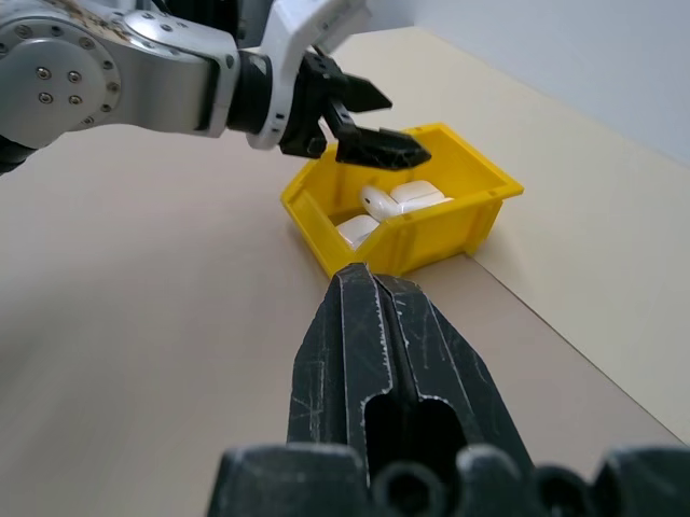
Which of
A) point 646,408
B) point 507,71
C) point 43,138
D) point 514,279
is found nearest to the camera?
point 43,138

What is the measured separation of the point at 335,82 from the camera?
0.893ft

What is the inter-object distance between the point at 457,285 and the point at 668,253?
0.830 feet

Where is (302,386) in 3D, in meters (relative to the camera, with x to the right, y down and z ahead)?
(-0.005, 0.019, 0.062)

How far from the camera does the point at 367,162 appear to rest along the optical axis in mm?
306

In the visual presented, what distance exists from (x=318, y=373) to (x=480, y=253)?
37.5 centimetres

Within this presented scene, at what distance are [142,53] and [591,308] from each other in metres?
0.39

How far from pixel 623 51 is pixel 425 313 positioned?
66.4 centimetres

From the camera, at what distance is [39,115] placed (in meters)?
0.20

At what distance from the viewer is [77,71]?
198 mm

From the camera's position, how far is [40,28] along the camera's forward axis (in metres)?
0.18

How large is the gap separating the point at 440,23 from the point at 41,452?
83.5cm

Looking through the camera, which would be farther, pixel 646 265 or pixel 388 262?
pixel 646 265

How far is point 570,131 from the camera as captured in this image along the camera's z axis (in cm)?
62.6

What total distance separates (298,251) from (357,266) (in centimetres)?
29.8

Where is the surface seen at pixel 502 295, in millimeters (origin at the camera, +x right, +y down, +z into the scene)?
(145, 34, 377)

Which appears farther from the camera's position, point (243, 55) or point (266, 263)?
point (266, 263)

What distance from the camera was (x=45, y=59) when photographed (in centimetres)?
18.8

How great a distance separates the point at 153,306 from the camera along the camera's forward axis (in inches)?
12.82

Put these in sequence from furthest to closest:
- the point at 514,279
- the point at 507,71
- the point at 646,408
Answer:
the point at 507,71 → the point at 514,279 → the point at 646,408

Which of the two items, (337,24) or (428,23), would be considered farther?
(428,23)

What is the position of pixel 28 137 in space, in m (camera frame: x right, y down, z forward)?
(-0.151, -0.059, 0.205)

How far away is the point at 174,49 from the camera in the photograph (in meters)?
0.22
